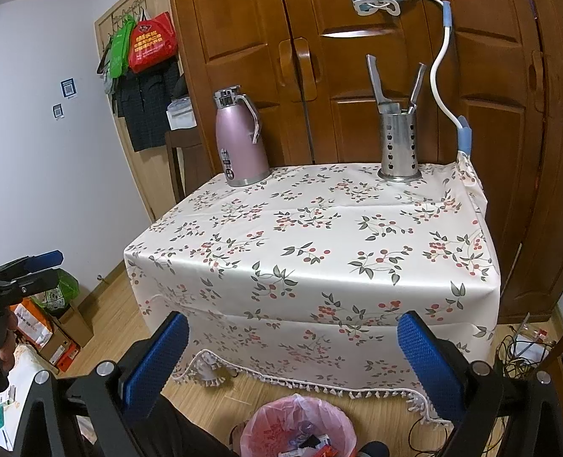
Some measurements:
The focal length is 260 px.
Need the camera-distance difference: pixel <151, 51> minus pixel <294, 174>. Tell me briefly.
Around 40.0 cm deeper.
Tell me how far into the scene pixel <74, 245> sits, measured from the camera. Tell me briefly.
Roughly 153.8 cm from the viewpoint.
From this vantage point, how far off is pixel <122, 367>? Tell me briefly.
Approximately 6.8 cm.
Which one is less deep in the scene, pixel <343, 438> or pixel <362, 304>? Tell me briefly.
pixel <362, 304>
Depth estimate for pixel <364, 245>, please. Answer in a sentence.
Pixel <364, 245> sits about 41.1 cm away.
